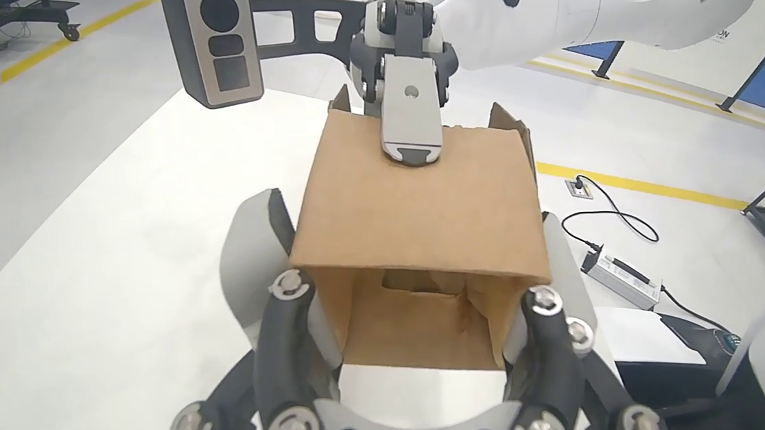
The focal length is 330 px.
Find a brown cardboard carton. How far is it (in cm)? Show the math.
Location: (422, 263)
Endpoints: (299, 222), (545, 245)
Size in pixels = sqrt((545 - 299)^2 + (245 - 222)^2) = 247 px
Real size: about 7.4 cm
Distance from the camera = focal length * real size / size in pixels = 330 * 7.4 / 247 = 9.9 cm
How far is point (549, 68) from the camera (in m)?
2.842
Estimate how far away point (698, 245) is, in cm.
155.0
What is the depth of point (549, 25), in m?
0.270
